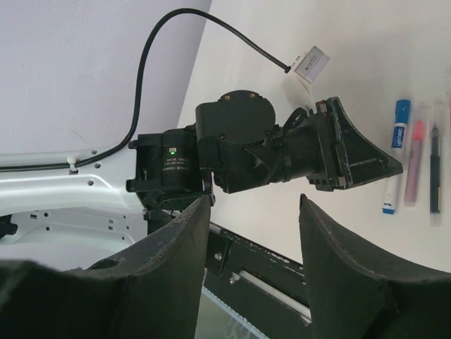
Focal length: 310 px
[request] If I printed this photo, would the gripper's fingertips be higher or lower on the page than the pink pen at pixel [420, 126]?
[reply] lower
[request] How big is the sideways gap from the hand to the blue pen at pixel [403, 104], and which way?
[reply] right 7.3 inches
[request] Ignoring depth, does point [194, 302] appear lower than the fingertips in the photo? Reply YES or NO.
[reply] YES
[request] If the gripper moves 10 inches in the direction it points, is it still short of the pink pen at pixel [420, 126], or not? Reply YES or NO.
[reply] NO
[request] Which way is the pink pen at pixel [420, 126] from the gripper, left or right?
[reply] right
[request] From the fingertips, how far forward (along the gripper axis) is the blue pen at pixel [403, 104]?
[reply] 8.8 inches
